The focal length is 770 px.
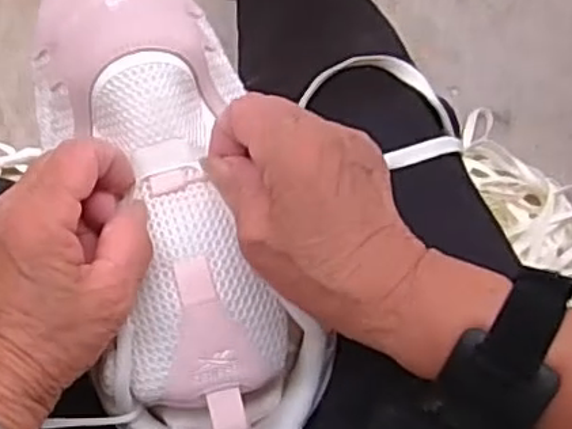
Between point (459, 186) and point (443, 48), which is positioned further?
point (443, 48)

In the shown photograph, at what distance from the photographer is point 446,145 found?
16.24 inches

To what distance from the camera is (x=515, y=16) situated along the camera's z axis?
0.80 meters

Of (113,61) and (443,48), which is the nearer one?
(113,61)

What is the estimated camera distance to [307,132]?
30.9 cm

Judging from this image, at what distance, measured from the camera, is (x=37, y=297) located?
285mm

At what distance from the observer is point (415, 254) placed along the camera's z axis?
310 millimetres

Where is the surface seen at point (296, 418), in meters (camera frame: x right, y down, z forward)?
(0.005, 0.098, 0.369)

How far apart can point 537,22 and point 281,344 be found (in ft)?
1.87

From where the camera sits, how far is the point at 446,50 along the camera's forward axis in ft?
2.60

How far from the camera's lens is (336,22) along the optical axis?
0.53 meters

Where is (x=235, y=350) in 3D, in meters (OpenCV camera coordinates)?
(-0.022, 0.061, 0.341)

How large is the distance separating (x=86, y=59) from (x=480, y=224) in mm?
224

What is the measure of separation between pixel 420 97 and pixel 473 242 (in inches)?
3.27

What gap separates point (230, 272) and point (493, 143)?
0.48 metres

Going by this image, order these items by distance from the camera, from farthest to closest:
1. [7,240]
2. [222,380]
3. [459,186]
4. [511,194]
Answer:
[511,194] > [459,186] > [222,380] > [7,240]

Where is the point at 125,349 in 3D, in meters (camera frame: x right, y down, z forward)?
(-0.070, 0.059, 0.330)

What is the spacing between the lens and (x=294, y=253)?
1.000 ft

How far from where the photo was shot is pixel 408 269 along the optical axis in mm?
305

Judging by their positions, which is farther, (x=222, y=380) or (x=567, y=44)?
(x=567, y=44)

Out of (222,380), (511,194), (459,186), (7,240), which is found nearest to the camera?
(7,240)

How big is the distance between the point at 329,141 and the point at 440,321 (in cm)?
8.2

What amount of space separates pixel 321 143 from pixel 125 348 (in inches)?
4.82
